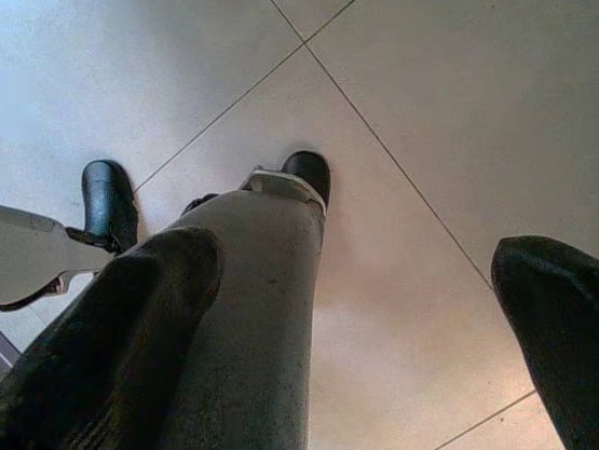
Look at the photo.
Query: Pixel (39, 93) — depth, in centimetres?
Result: Close to 58.3 cm.
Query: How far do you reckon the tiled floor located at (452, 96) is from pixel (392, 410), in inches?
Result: Estimated: 17.2 in.
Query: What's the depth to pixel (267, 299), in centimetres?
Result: Around 12.0 cm.
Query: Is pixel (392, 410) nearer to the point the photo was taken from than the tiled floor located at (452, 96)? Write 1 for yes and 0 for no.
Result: 0
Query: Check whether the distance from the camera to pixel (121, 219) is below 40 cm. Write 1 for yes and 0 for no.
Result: 0
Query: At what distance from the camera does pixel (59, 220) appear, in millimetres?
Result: Estimated at 624 mm.
